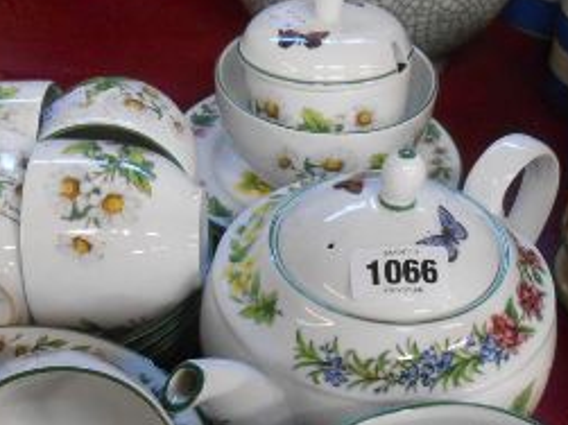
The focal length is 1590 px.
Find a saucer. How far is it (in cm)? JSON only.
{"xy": [252, 188], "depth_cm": 80.8}
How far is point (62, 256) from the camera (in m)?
0.684
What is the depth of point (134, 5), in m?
1.113
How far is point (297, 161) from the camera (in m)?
0.789
